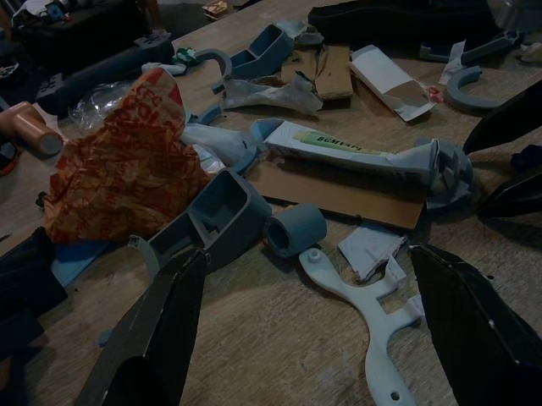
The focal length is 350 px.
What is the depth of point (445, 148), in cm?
23.9
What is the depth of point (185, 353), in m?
0.08
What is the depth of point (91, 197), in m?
0.26
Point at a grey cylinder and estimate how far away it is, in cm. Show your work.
Pixel: (294, 229)
Endpoints: (267, 244), (322, 214)
Size in the image = √((322 - 267)² + (244 - 214)²) = 63 px
Physical size ≈ 4.1 cm
Depth = focal length × physical size / size in the image = 350 × 4.1 / 63 = 22.8 cm
